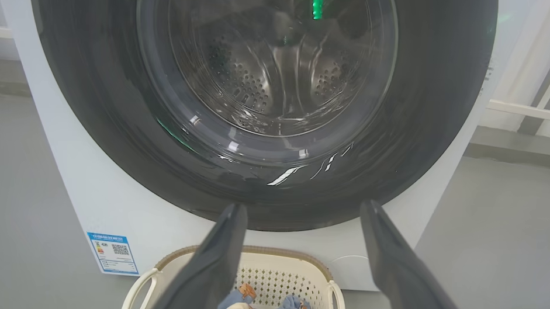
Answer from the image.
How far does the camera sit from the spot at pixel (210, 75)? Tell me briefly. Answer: Its depth is about 41.3 cm.
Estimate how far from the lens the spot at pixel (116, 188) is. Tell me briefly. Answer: Looks like 46.3 cm.
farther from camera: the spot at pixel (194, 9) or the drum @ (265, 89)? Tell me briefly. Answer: Probably the drum @ (265, 89).
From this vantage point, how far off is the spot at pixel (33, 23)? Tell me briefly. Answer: 34.5 cm.
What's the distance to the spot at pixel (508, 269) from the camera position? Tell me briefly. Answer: It's roughly 65.6 cm from the lens.
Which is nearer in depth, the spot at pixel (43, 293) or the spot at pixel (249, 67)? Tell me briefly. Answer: The spot at pixel (249, 67) is in front.
